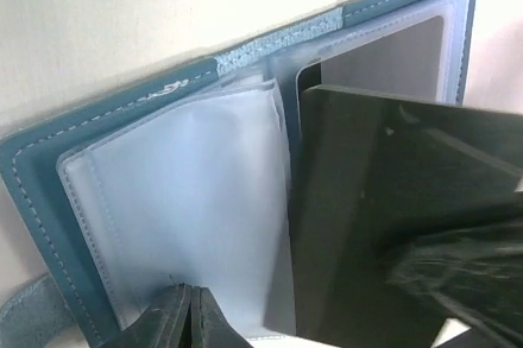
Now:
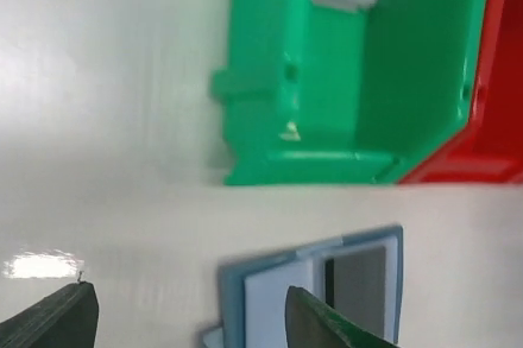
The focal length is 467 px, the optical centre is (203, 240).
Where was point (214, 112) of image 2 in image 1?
out of view
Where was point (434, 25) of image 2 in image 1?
out of view
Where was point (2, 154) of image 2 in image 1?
out of view
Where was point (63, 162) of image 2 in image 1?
out of view
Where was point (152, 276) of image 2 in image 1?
out of view
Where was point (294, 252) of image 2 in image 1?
[211, 63]
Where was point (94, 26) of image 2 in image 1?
out of view
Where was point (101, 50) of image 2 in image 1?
out of view
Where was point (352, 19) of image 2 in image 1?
out of view
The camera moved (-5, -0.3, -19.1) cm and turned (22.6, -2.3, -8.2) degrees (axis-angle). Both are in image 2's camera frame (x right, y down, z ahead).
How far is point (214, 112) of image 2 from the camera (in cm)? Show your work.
Match in image 1: out of view, so can't triangulate
Estimated depth: about 27.1 cm
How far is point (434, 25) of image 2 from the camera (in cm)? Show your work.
Match in image 1: out of view, so can't triangulate
Estimated depth: about 25.3 cm
